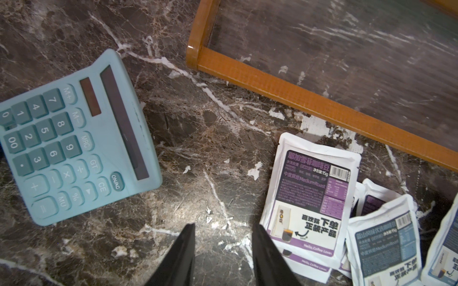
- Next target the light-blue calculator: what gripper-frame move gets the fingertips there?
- left: 139 millimetres, up: 25 millimetres and forward: 71 millimetres
